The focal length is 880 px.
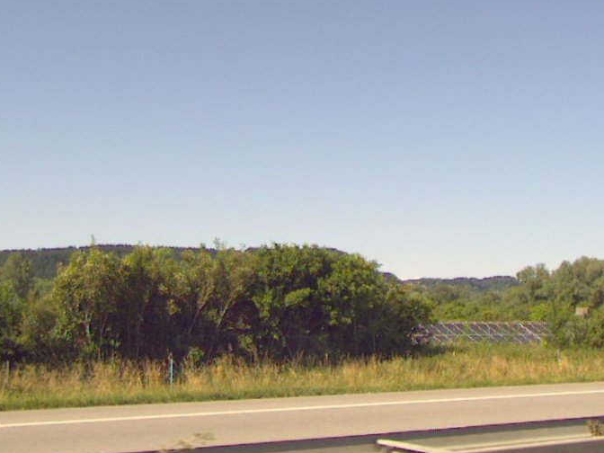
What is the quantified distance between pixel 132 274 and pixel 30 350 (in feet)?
12.6

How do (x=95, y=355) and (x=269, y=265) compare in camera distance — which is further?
(x=269, y=265)

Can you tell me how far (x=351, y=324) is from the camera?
31600mm

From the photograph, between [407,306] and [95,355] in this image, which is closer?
[95,355]

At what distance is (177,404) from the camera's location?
544 inches

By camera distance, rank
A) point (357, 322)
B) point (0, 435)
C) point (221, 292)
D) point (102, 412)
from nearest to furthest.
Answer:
point (0, 435), point (102, 412), point (221, 292), point (357, 322)

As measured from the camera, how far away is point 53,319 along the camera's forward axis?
85.5ft

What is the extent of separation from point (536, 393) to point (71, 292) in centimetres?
1485

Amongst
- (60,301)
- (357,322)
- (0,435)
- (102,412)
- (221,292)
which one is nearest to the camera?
(0,435)

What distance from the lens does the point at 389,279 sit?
107 ft

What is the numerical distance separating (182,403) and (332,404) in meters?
2.46

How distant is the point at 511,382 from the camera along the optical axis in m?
19.0

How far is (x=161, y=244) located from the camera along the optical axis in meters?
29.8

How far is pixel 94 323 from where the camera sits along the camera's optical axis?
26.6m

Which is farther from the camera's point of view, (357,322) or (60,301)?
(357,322)

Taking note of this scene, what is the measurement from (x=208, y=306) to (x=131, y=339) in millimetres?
2700

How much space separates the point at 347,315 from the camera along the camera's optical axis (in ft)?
105

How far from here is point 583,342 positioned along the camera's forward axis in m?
36.0

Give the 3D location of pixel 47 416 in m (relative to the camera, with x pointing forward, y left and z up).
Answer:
(12.18, 3.61, -2.58)

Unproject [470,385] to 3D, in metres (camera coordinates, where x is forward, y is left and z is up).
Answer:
(18.27, -3.43, -3.15)

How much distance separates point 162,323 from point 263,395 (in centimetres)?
1241

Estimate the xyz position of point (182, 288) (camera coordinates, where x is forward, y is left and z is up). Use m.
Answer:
(28.46, 3.94, -1.94)

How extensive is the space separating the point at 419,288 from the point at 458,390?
16891mm
